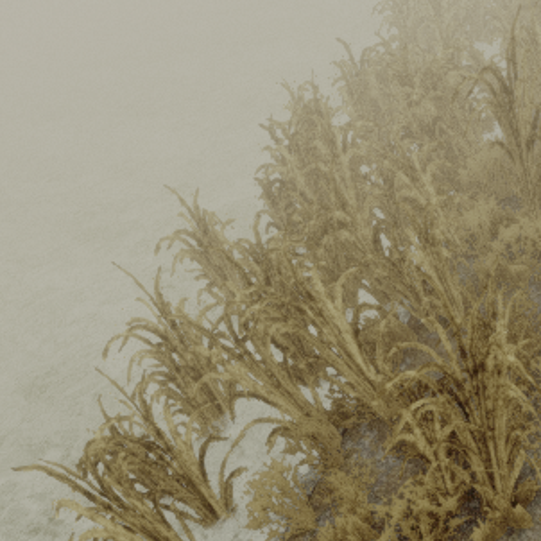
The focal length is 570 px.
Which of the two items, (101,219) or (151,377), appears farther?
(101,219)

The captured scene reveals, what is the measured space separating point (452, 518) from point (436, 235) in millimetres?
2199

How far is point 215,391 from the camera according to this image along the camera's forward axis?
561 cm

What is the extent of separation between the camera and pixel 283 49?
63.9ft

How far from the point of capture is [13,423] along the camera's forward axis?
24.9 feet

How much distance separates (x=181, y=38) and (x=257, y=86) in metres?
12.7

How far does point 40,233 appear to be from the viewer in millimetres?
13159

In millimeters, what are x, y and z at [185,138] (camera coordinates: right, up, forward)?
(-1990, 3190, 15147)

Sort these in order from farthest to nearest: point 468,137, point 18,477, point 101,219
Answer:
point 101,219 > point 468,137 > point 18,477

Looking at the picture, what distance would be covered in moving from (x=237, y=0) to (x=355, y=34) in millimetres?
16359

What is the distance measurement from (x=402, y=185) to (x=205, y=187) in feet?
20.0

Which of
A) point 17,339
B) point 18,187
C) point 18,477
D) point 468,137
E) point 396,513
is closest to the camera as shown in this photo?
point 396,513

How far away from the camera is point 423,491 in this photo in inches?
133

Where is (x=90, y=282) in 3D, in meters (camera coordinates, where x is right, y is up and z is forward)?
(-2.95, -0.26, 10.23)

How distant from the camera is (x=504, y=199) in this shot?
6728mm

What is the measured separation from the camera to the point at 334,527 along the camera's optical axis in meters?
4.02

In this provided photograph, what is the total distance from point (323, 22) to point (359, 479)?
1948 centimetres

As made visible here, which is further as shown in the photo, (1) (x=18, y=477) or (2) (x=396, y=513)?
(1) (x=18, y=477)

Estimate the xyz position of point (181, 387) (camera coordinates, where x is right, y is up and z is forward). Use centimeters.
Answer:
(-79, -110, 536)

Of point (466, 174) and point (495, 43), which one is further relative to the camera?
point (495, 43)

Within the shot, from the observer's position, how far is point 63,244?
12.2 meters

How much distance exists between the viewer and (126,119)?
1902 centimetres
